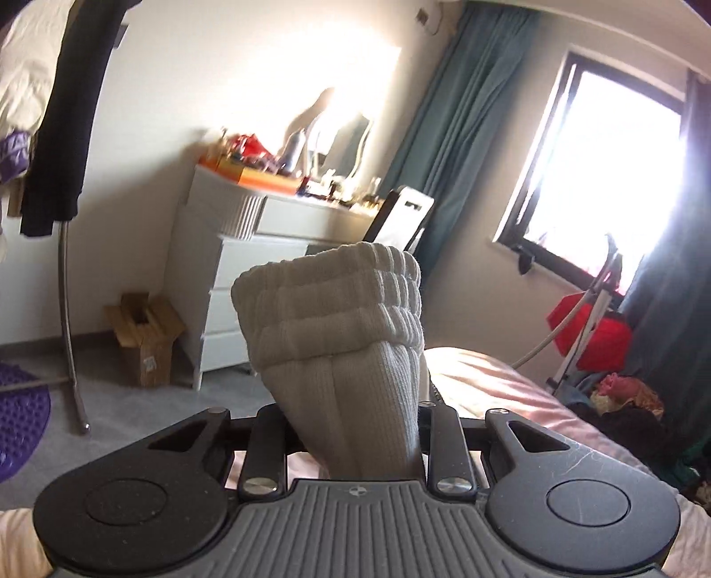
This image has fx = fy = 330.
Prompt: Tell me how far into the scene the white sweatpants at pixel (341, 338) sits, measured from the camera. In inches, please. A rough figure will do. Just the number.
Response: 4

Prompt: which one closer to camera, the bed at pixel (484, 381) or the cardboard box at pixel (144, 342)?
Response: bed

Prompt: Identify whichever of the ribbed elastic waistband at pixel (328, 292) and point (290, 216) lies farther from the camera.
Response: point (290, 216)

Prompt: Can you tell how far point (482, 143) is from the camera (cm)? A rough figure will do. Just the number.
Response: 163

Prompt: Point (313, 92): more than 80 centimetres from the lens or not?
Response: Yes.

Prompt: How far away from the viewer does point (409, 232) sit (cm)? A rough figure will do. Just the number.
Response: 147

